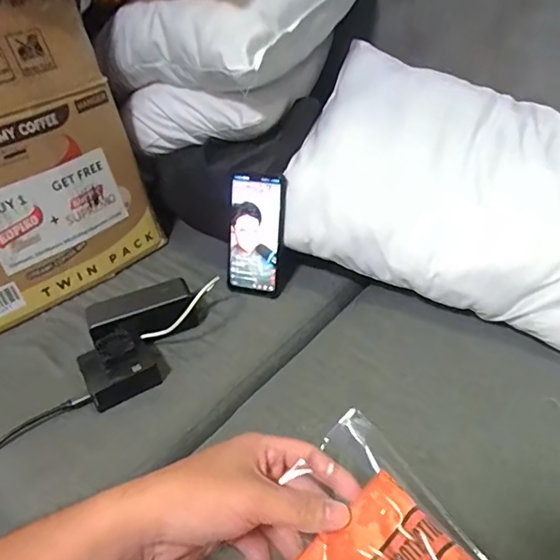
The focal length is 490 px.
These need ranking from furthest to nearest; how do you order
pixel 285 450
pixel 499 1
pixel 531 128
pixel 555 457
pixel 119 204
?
pixel 119 204, pixel 499 1, pixel 531 128, pixel 555 457, pixel 285 450

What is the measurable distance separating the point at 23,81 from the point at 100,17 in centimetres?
21.2

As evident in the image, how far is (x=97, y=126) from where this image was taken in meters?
0.68

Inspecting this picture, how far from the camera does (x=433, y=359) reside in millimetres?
551

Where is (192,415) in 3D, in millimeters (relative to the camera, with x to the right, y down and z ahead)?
(-97, 151, 542)

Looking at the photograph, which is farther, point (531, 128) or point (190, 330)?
point (190, 330)

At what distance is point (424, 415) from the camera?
49.3 cm

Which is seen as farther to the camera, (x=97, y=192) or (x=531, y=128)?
(x=97, y=192)

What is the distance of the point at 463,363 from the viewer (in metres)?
0.55

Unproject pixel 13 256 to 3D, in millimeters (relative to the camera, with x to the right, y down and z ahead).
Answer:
(-353, -31, 642)

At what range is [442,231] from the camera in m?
0.56

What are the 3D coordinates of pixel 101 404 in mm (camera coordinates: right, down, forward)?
(-199, 139, 541)

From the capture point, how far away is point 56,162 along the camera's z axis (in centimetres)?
63.8

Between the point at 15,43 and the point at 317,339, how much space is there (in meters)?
0.51

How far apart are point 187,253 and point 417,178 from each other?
0.38 m

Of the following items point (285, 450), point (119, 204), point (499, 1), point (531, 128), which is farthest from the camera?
point (119, 204)

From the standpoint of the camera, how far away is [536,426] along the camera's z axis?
0.48 meters

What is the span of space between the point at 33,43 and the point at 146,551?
58.6 centimetres

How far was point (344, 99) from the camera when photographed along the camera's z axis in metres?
0.66

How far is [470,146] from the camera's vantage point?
1.850 ft

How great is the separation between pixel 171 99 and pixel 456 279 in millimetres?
466

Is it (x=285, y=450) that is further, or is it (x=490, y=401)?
(x=490, y=401)

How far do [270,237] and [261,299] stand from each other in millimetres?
88
